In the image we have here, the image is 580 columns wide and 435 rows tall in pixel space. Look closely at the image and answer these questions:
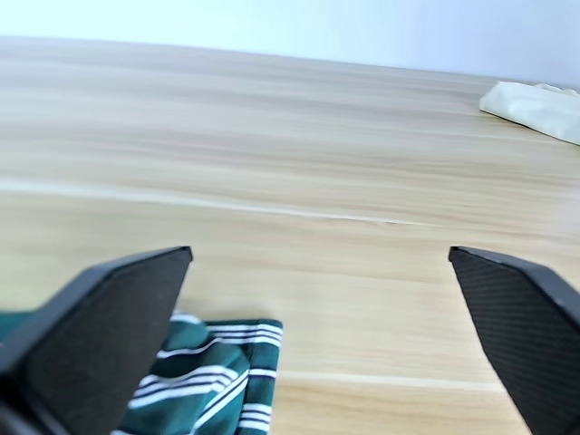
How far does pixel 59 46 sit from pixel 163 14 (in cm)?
19.3

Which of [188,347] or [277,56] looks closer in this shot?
[188,347]

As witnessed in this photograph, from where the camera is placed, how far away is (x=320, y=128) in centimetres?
37.6

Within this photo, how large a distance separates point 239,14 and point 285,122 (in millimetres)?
285

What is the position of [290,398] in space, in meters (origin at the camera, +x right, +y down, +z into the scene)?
(-0.003, 0.088, 0.147)

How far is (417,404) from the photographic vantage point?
0.489ft

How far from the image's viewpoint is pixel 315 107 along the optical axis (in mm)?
422

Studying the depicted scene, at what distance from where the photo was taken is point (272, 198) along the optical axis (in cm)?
25.9

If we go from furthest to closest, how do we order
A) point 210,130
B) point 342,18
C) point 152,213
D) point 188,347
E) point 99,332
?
point 342,18, point 210,130, point 152,213, point 188,347, point 99,332

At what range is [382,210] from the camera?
25.8 centimetres

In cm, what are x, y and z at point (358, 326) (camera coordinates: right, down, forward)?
(4.0, 6.0, 17.7)

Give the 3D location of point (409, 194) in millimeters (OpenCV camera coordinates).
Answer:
(114, -40, 280)

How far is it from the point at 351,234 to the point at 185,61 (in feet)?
1.528

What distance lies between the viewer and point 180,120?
35.3cm

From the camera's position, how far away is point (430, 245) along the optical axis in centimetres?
23.0

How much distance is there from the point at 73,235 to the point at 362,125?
1.161ft

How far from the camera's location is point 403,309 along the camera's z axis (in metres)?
0.184

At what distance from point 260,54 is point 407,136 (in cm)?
35.3

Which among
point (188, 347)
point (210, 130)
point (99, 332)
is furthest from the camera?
point (210, 130)

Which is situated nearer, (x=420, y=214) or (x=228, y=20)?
(x=420, y=214)

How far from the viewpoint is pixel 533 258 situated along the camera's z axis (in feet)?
0.743

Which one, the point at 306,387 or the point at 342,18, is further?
the point at 342,18

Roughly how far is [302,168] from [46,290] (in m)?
0.235
